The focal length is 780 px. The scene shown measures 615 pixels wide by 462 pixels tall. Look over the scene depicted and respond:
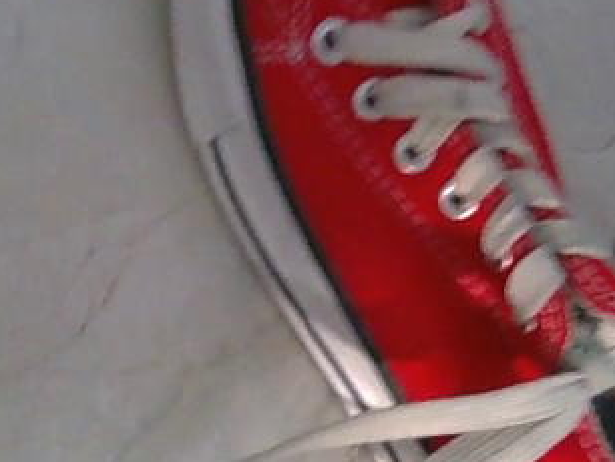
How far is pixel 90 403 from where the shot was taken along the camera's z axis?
0.171m

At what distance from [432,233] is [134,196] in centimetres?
7.3

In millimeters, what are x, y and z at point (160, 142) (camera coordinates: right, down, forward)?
(-36, -22, 195)

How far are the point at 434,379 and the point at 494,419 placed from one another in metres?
0.020

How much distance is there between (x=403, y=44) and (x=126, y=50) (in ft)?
0.219

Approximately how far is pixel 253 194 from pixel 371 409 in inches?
2.34

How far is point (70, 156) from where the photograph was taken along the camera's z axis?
0.596 ft

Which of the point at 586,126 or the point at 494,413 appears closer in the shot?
the point at 494,413

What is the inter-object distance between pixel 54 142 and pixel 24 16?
0.030m

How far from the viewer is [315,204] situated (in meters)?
0.182

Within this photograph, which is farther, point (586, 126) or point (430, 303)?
point (586, 126)

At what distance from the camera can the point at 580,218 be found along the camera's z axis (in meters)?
0.275

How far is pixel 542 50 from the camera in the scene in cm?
28.2

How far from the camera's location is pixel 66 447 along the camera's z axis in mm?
166

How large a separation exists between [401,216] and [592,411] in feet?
0.221

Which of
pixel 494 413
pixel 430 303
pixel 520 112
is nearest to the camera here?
pixel 494 413

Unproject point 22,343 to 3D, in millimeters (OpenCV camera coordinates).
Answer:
(-62, 24, 167)

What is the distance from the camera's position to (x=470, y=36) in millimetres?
202

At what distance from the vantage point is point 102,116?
0.188 metres

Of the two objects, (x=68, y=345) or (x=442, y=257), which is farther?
(x=442, y=257)

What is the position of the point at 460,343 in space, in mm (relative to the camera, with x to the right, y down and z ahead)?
(37, 27, 187)

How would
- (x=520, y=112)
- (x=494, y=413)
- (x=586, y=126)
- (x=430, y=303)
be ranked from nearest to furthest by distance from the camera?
(x=494, y=413), (x=430, y=303), (x=520, y=112), (x=586, y=126)

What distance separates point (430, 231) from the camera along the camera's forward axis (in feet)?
0.634
